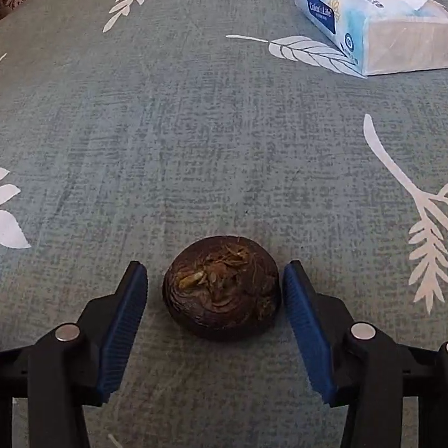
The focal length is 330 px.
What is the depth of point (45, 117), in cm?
20.9
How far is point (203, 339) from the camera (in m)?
0.113
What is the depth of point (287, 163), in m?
0.157
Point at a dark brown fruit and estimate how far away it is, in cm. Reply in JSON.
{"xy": [220, 286], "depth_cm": 10.3}
